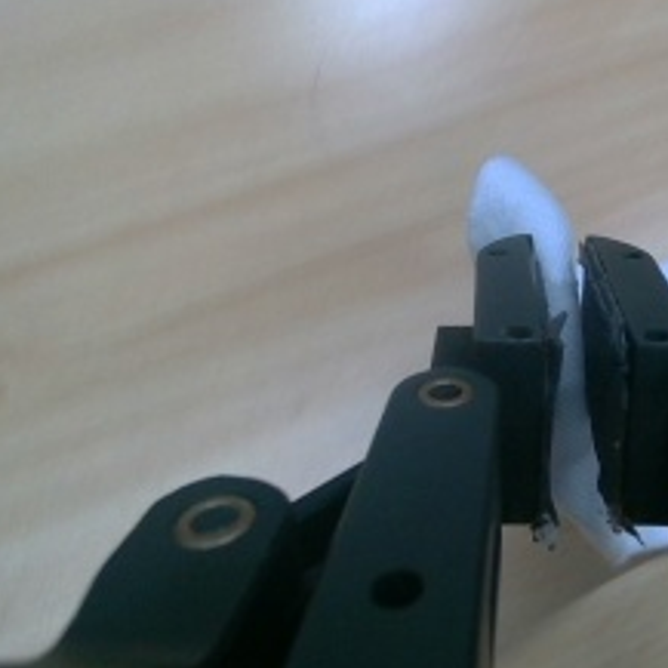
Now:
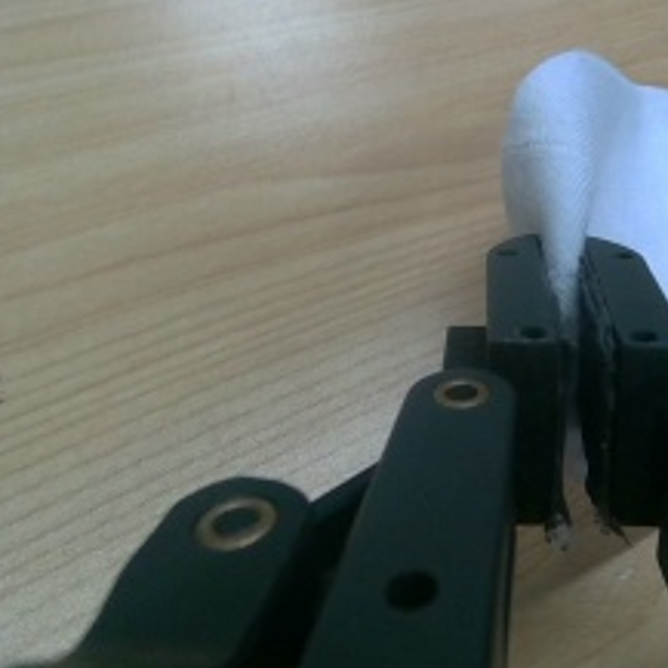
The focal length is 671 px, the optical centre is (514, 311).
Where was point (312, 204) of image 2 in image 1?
hidden
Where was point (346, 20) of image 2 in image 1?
[405, 301]
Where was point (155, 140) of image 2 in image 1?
[246, 451]
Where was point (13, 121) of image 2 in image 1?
[140, 435]
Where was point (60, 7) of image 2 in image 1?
[172, 305]
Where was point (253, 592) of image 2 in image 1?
on the gripper
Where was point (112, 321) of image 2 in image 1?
hidden
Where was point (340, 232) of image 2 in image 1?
hidden
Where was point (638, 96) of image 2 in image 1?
hidden
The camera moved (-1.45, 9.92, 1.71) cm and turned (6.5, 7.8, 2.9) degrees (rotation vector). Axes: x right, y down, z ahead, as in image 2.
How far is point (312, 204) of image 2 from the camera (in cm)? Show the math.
Same point in image 1: hidden, so can't triangulate
Depth by eye ~ 14.4 cm
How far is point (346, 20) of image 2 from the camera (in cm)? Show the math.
Same point in image 1: (405, 301)
Lens distortion: small
Without the rotation = (405, 301) rotated by (-6.5, -7.8, -2.9) degrees = (309, 386)
Shift in y = 386 - 20 = 366 px
Pixels from centre = 386 - 311 = 75 px
Depth = (focal length * move down - pixels from centre * move ahead) / shift = (671 * 9.92 - 75 * 1.71) / 366 = (6656.32 - 128.25) / 366 = 6528.07 / 366 = 17.8 cm
